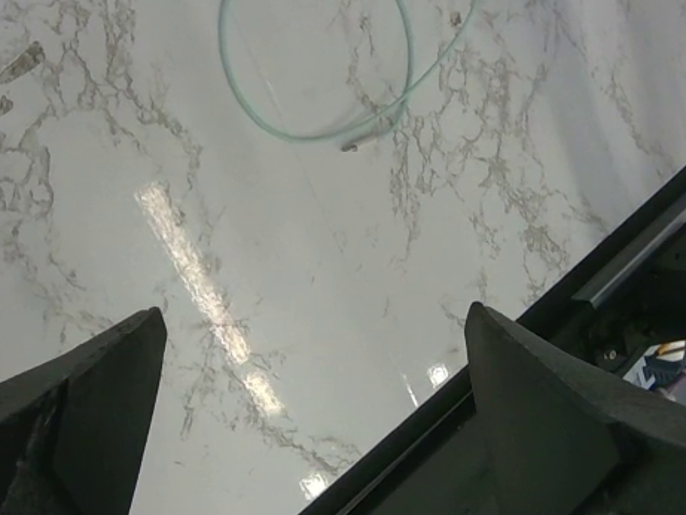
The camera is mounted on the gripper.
Input: Between point (x=619, y=11) and point (x=569, y=204), what's the distance? Measure in mm. Use a full sentence.
Output: distance from point (x=619, y=11) to point (x=569, y=204) is roughly 182 millimetres
Input: What is the depth value of point (x=17, y=57)? Measure in mm. Use a full sentence.
Output: The distance between the lens and point (x=17, y=57) is 262 millimetres.
Input: How much distance separates the camera from point (x=85, y=372)? Measure in mm. Use a full sentence.
Output: The distance between the lens and point (x=85, y=372) is 99 millimetres.
Input: I need to know if point (x=619, y=11) is closer than 740 millimetres to the camera.
Output: Yes.
Input: Distance of point (x=569, y=204) from the lens? Measure in mm. Use a full sentence.
Output: The distance between the camera and point (x=569, y=204) comes out to 493 millimetres.
Input: What's the 3D distance point (x=319, y=277) to point (x=17, y=57)? Measure in mm. Use a full sentence.
Output: The real-world distance between point (x=319, y=277) and point (x=17, y=57) is approximately 200 millimetres.
Input: Tell me if point (x=533, y=338) is nearer to the camera than 200 millimetres.
Output: Yes.
Input: Which lies at a shorter distance from the camera: point (x=319, y=277) or point (x=170, y=299)? Use a full sentence.
Output: Point (x=319, y=277) and point (x=170, y=299) differ in depth, and the closer of them is point (x=170, y=299).
